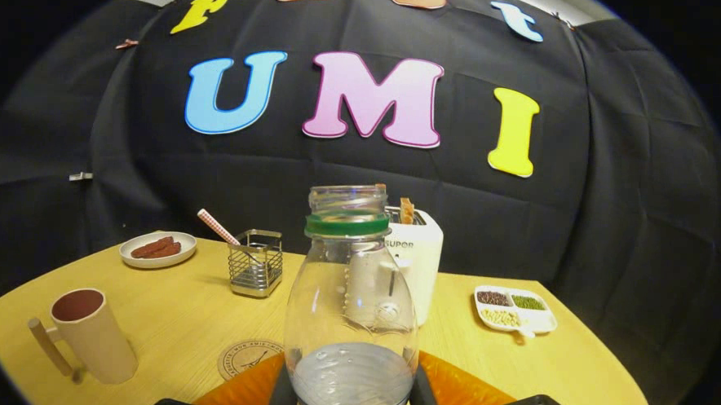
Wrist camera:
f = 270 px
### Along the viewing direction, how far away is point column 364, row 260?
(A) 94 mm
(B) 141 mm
A

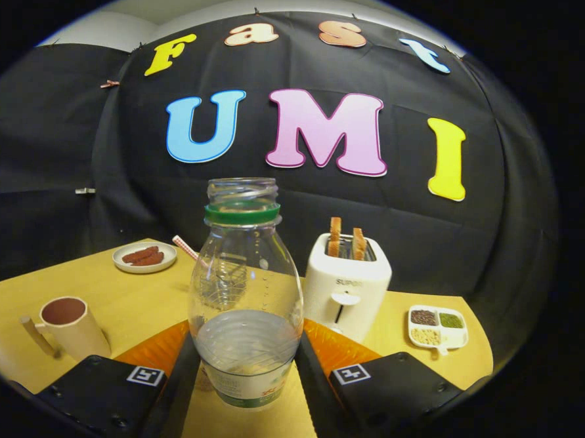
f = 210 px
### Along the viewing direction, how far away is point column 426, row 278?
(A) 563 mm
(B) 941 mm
A

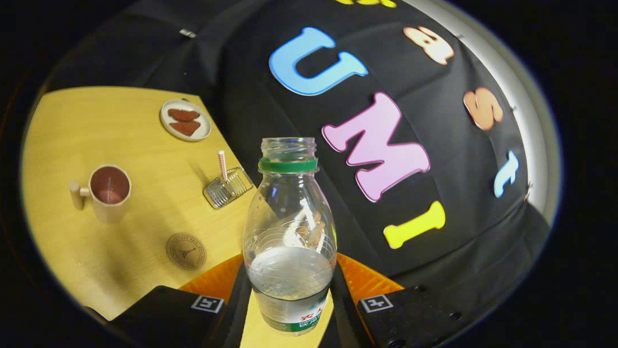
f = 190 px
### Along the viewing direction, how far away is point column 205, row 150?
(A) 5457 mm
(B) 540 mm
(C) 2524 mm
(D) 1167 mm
B

